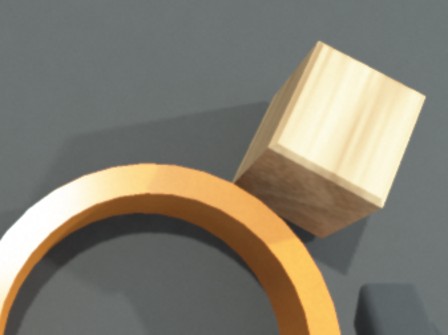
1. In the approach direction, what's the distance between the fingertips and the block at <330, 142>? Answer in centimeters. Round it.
6
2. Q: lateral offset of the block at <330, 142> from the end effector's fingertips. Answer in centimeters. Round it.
right 4
